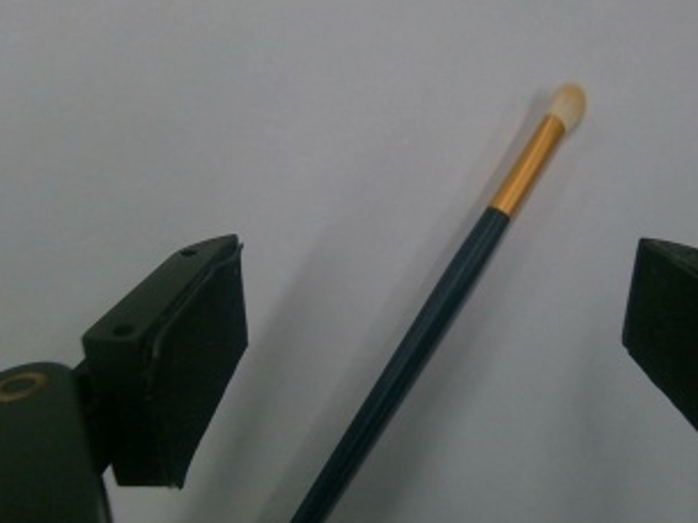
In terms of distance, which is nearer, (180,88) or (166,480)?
(166,480)

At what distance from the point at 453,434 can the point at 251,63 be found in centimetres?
12.2

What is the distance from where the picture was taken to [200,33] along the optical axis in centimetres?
15.5

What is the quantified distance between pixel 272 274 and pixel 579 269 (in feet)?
0.286

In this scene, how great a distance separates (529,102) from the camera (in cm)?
15.3

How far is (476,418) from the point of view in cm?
12.7

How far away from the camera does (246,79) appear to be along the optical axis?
0.151 metres

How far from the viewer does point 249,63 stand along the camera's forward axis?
153 mm

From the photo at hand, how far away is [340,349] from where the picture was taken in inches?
5.15

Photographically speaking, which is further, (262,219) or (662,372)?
(262,219)

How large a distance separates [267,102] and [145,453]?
0.354 ft

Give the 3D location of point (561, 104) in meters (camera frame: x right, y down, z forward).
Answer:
(0.065, -0.048, 0.148)

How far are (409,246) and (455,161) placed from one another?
30mm

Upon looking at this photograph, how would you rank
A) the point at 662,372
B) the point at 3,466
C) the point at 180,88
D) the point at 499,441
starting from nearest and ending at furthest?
the point at 3,466, the point at 662,372, the point at 499,441, the point at 180,88

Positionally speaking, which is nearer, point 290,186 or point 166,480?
point 166,480

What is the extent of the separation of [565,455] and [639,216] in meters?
0.074

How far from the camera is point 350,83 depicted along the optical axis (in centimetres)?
15.2

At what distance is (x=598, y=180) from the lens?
0.147m

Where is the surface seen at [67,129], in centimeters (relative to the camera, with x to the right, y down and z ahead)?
(-7.8, -3.7, 14.5)

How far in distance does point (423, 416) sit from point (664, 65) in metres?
0.141

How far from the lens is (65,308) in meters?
0.131

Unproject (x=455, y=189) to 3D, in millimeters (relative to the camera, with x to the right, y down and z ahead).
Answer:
(31, -21, 144)

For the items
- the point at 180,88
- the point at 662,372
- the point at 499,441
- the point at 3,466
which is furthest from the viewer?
the point at 180,88
